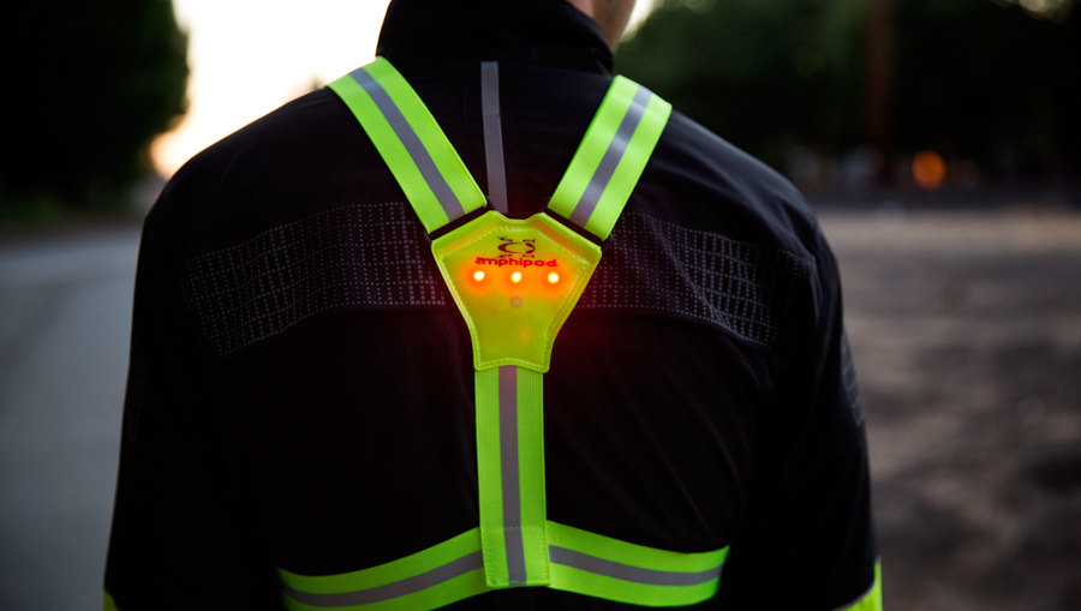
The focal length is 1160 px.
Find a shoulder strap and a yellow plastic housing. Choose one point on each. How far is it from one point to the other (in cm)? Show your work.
Shoulder strap: pixel (410, 143), depth ≈ 77.2 cm
Yellow plastic housing: pixel (515, 285), depth ≈ 77.9 cm
Gap across the image ≈ 11.8 cm
Depth gap = 77.9 - 77.2 = 0.7 cm
Distance = sqrt(gap across the image^2 + depth gap^2) = sqrt(11.8^2 + 0.7^2) = 11.8 cm
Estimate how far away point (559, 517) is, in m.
0.792
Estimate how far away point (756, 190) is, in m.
0.828
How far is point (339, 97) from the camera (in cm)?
79.5
